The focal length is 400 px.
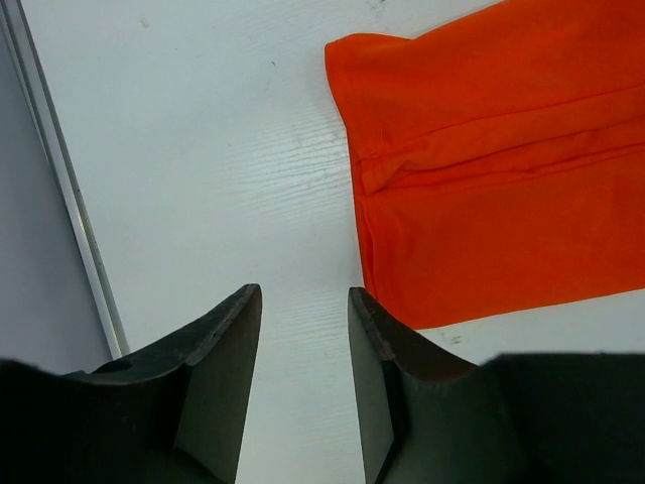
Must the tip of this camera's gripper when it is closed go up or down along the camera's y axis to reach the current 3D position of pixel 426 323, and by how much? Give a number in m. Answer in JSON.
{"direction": "down", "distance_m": 0.044}

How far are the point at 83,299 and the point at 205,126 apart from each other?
8.37 inches

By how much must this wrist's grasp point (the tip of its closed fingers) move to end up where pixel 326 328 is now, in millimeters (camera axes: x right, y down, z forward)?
(12, 52, 190)

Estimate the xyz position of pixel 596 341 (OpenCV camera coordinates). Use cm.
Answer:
(22.4, 7.5, 31.4)

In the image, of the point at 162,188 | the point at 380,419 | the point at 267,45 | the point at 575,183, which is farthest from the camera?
the point at 162,188

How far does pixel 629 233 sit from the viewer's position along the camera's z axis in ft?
0.961

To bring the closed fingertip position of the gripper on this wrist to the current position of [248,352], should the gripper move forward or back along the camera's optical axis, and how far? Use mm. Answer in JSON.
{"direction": "back", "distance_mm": 23}

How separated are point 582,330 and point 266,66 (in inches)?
13.02

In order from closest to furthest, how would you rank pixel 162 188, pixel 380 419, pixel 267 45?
pixel 380 419 < pixel 267 45 < pixel 162 188

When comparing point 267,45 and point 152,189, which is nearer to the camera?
point 267,45

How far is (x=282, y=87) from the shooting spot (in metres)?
0.314

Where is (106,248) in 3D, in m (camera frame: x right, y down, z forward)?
(-0.192, 0.000, 0.353)

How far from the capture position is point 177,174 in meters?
0.335

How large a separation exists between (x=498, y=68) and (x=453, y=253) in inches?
5.41

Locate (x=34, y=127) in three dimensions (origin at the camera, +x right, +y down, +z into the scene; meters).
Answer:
(-0.260, -0.110, 0.356)

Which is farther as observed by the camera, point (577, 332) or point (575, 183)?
point (577, 332)

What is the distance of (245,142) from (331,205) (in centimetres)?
8.7

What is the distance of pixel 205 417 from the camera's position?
0.077m

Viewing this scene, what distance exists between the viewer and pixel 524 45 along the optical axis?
0.272m

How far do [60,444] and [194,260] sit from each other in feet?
1.039

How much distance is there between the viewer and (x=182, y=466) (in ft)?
0.229

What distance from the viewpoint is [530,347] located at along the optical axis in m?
0.321

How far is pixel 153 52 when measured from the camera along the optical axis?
1.058 ft

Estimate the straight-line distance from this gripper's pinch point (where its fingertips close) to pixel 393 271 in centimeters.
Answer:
17.8

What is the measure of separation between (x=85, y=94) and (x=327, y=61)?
21.1 centimetres

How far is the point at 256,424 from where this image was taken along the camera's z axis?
0.361m

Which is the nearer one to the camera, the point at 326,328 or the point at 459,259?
the point at 459,259
